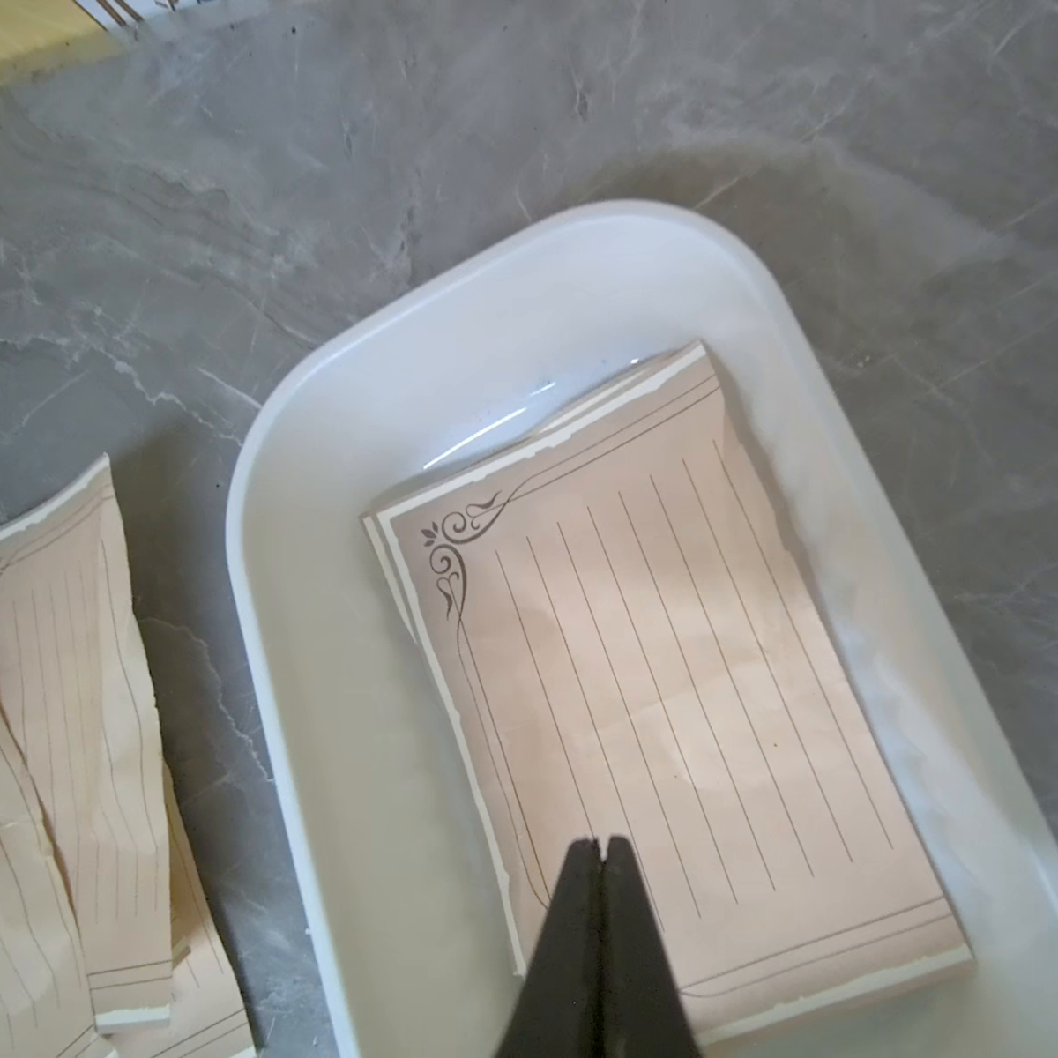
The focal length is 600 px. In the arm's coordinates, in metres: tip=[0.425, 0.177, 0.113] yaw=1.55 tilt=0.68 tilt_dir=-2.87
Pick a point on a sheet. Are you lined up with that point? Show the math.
Sheet: pixel (36, 597)
Going straight down, the gripper lands at: (663, 756)
Gap right in the image ≈ -0.253 m
Gap up in the image ≈ 0.051 m
Image right, in the arm's axes = (cos(yaw), sin(yaw)) = (cos(1.55), sin(1.55)) = (0.021, 1.000)
Image up, in the arm's axes = (-sin(yaw), cos(yaw)) = (-1.000, 0.021)
Move = gap right × image right + gap up × image up = -0.253 × (0.021, 1.000) + 0.051 × (-1.000, 0.021) = (-0.056, -0.252) m
Target = tip + move = (0.425, 0.177) + (-0.056, -0.252) = (0.369, -0.075) m
Distance to move = √((-0.056)² + (-0.252)²) = 0.258 m
Lined up (within 0.02 m)? 0.258 ≥ 0.02, so no
